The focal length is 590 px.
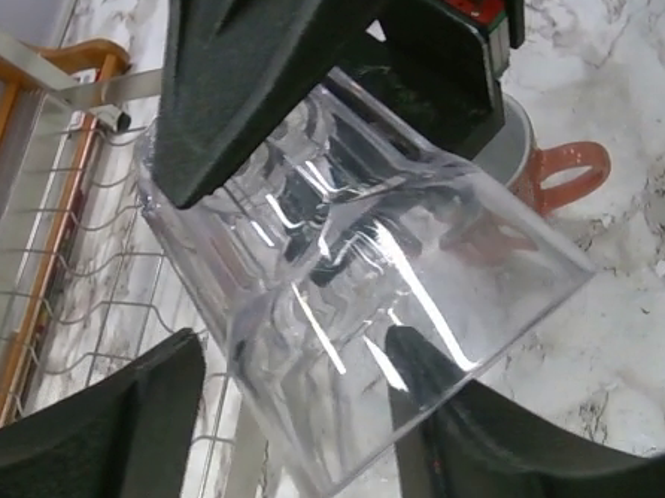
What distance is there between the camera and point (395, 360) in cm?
10.7

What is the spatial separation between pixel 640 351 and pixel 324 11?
26.3 centimetres

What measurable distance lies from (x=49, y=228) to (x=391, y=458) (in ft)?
1.20

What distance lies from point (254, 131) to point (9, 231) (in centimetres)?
45.5

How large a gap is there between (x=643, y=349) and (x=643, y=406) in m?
0.03

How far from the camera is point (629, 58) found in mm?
352

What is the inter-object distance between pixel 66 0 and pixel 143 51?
0.21 metres

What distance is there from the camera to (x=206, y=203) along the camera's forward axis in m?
0.13

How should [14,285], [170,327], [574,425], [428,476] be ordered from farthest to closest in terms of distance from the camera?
1. [14,285]
2. [170,327]
3. [574,425]
4. [428,476]

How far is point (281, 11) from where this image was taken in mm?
115

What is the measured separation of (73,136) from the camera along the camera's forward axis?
0.53 metres

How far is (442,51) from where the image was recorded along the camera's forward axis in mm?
178

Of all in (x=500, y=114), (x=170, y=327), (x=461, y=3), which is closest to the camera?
(x=461, y=3)

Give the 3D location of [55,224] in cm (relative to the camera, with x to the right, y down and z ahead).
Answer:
(-24.8, -2.2, 51.7)

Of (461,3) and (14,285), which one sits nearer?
(461,3)

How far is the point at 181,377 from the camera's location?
12.8 centimetres

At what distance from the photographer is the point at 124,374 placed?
106 millimetres

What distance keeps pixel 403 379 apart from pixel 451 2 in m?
0.10

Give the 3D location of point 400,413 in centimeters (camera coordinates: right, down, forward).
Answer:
(1.2, 3.0, 10.5)

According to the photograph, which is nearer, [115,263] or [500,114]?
[500,114]

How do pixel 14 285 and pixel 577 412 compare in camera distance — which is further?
pixel 14 285

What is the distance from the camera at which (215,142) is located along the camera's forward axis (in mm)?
113

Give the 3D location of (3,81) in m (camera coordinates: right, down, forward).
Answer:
(-0.376, -0.191, 0.662)
